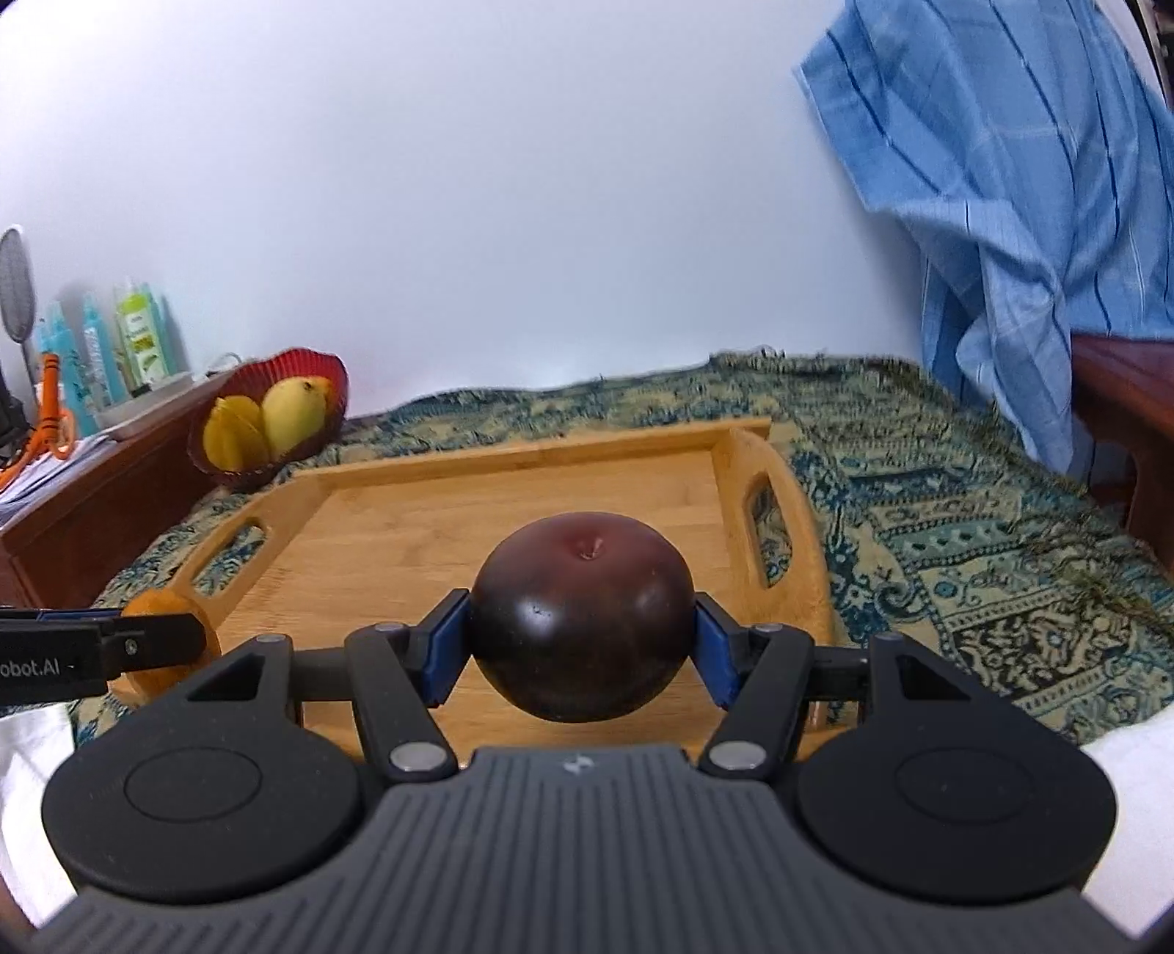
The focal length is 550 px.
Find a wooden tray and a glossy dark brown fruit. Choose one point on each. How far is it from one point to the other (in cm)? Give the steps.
Wooden tray: at (365, 544), depth ≈ 33.8 cm
Glossy dark brown fruit: at (580, 614), depth ≈ 11.5 cm
Difference in the image plane ≈ 14.3 cm
Depth difference = 33.8 - 11.5 = 22.3 cm
Total distance = √(difference in the image plane² + depth difference²) = √(14.3² + 22.3²) = 26.5 cm
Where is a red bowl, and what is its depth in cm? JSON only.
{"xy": [254, 379], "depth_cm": 64.3}
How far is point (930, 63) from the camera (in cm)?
40.3
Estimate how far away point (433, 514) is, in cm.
36.0
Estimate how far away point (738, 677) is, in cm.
9.1
